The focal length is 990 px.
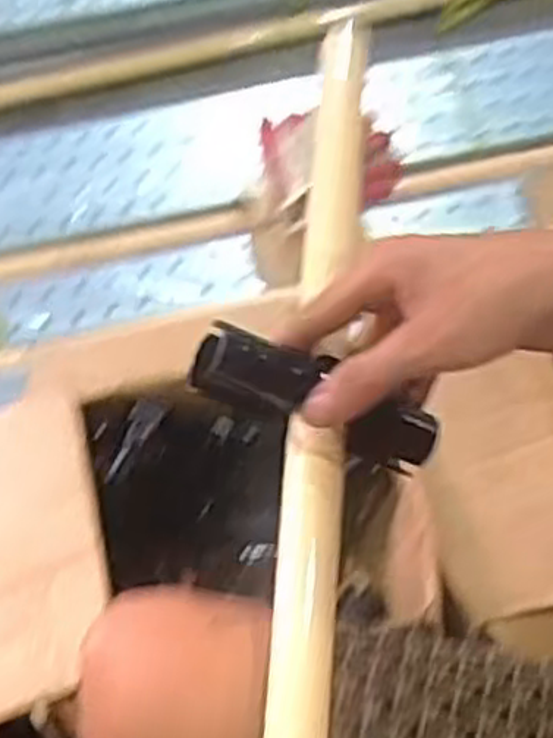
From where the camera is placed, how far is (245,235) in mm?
1110

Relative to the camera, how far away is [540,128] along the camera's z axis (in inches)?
49.48

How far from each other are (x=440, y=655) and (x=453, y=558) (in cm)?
31.0

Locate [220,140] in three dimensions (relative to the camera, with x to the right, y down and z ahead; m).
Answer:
(-0.067, -0.259, 1.242)

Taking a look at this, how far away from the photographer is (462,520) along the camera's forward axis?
0.795 metres

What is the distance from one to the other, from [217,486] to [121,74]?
2.372 ft

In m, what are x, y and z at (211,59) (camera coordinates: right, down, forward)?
(-0.089, -0.401, 1.436)

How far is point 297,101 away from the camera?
1.233 meters

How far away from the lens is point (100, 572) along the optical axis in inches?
29.02

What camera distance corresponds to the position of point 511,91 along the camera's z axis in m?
1.281

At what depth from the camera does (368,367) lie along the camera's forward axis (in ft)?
1.467

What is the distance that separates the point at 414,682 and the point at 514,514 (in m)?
0.378

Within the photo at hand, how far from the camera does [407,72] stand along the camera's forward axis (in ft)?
4.204

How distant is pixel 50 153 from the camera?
1207mm

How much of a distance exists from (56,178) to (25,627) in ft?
2.001

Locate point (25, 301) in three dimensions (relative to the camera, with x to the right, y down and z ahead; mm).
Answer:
(-268, -67, 1084)

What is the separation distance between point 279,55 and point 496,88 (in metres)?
0.323
